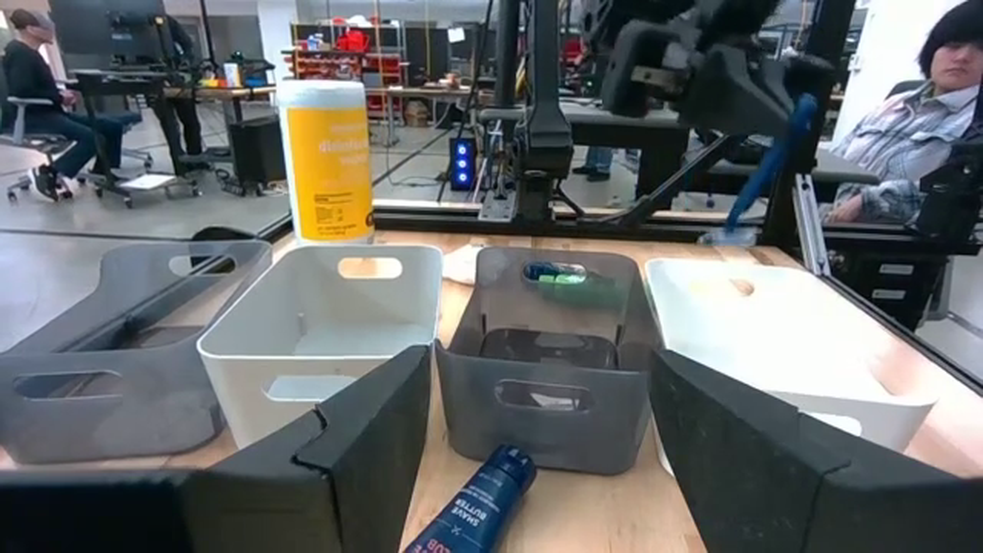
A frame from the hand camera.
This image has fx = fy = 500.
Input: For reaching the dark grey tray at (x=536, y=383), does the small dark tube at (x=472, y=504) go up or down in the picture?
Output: up
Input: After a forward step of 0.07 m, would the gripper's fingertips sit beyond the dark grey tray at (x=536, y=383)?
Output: no
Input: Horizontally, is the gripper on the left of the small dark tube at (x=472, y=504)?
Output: no
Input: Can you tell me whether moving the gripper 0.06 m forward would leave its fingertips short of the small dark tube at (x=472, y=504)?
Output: yes
